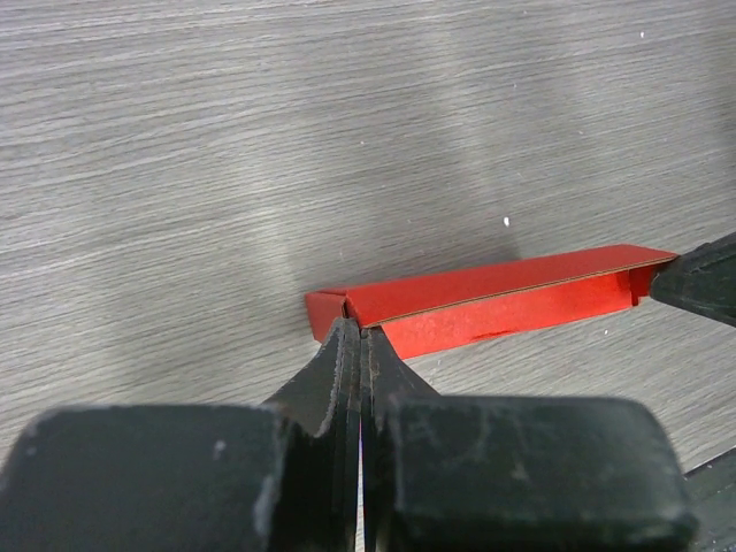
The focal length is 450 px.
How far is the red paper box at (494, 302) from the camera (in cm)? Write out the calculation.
Physical span ≈ 2.8 cm
Edge pixels: (489, 266), (500, 335)
Span in the image = √((500 - 489)² + (335 - 266)²) = 70 px
Distance from the camera = focal length · physical span / span in the image = 450 · 2.8 / 70 = 18.0 cm
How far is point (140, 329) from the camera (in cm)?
20.7
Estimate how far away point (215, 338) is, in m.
0.216
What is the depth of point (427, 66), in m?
0.256
